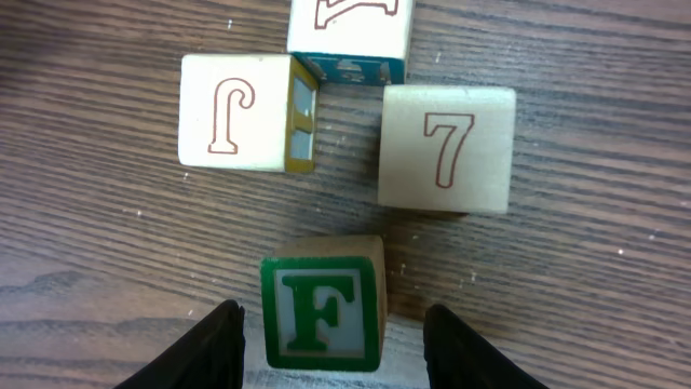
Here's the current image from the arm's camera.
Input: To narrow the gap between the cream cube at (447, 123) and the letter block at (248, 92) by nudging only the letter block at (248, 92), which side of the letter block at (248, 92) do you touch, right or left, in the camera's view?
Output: Left.
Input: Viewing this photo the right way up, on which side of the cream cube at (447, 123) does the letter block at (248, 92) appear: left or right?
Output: Left.
